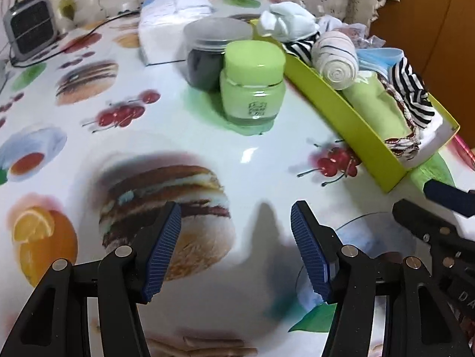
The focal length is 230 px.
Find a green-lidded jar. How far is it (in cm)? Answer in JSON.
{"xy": [254, 86], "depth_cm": 16.8}
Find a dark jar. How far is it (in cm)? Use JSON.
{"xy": [205, 56], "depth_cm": 19.9}
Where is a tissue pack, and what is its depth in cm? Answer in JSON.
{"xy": [167, 30], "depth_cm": 23.3}
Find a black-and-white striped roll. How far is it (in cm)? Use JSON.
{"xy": [411, 89], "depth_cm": 18.0}
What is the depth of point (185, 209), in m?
0.148
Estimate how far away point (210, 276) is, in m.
0.120
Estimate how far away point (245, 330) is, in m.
0.098
